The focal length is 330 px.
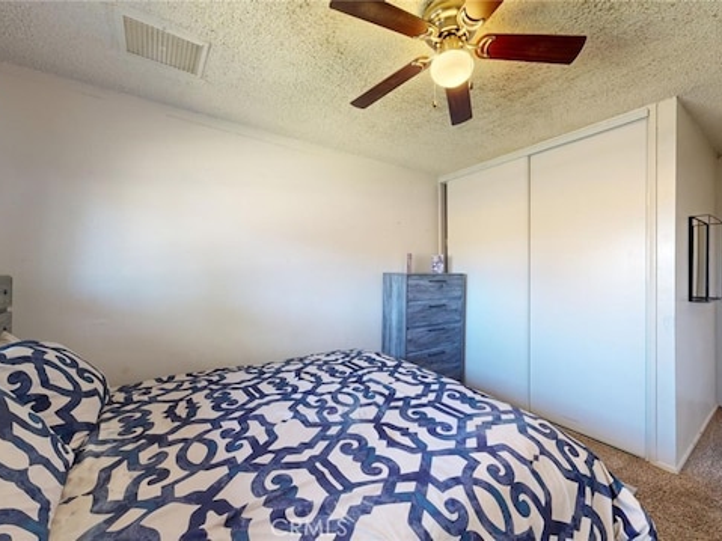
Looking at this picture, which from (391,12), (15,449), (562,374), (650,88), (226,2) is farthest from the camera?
(562,374)

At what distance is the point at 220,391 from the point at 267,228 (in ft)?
4.20

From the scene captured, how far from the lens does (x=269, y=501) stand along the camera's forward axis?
0.89 meters

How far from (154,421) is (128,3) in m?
1.72

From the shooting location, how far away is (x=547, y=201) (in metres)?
2.48

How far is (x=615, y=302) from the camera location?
6.78ft

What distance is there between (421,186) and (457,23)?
2.21 m

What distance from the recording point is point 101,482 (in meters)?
1.00

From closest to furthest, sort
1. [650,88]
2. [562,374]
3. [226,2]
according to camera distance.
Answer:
[226,2]
[650,88]
[562,374]

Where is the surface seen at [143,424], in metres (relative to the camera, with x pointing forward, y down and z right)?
(1.38, 0.60, -0.83)

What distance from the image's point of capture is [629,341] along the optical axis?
1.99 m

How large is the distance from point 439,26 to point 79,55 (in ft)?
6.05

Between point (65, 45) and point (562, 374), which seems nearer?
point (65, 45)

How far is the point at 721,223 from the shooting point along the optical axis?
2.42 m

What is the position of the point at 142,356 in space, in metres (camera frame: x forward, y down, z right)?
(2.23, 0.54, -1.35)

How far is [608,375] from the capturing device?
6.92 ft

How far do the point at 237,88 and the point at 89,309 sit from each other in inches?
61.9

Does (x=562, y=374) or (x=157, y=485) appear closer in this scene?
(x=157, y=485)

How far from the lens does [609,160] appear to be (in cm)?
210

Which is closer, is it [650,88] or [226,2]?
[226,2]

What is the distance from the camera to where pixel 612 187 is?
2075mm

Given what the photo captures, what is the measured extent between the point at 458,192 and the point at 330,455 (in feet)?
9.50

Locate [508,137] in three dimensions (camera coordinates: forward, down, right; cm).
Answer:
(248, -105, 119)
